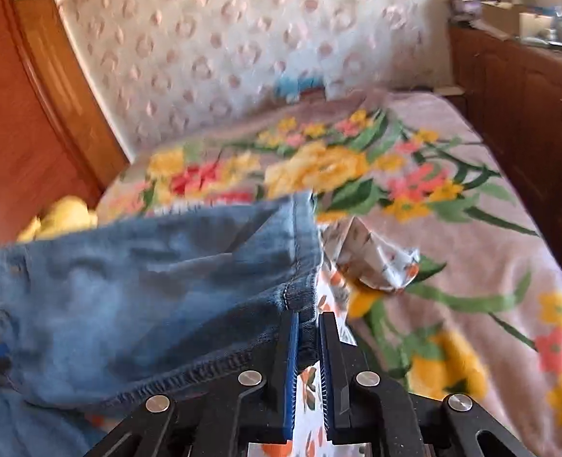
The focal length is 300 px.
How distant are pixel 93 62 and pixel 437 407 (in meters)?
2.440

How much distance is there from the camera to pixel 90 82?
5.623 ft

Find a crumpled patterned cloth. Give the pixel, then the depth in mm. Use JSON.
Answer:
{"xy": [372, 258], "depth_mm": 509}

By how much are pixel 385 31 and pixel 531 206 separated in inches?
49.97

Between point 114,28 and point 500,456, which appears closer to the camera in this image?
point 500,456

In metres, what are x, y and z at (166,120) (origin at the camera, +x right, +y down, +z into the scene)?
(-0.832, -0.776, 1.949)

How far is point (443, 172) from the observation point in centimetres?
68.6

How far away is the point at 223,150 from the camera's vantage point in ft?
3.732

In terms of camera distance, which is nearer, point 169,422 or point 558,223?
point 169,422

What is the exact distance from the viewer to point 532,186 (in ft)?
3.294

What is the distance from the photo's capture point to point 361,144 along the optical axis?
2.900 ft

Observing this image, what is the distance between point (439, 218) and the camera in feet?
1.896

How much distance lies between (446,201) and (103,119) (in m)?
2.285

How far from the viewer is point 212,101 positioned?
6.088 ft

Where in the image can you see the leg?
(140,302)

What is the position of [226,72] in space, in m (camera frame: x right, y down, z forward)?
(-0.362, -0.998, 1.720)

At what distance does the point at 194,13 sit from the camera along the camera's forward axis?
4.746 feet

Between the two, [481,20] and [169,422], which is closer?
[169,422]

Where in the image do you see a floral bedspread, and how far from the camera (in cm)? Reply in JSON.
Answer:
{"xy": [455, 278], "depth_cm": 45.9}

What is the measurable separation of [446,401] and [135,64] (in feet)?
7.360
